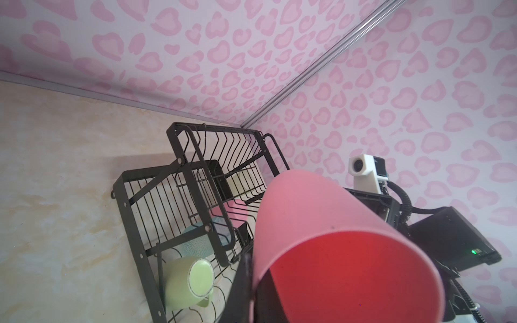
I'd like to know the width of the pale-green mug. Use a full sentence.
The pale-green mug has a width of 85 millimeters.
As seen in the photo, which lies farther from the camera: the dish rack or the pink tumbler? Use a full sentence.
As for the dish rack and the pink tumbler, the farther away is the dish rack.
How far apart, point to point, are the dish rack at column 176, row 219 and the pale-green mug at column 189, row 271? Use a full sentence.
The dish rack at column 176, row 219 and the pale-green mug at column 189, row 271 are 183 millimeters apart.
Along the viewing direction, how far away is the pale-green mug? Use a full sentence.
The pale-green mug has a depth from the camera of 308 millimeters.
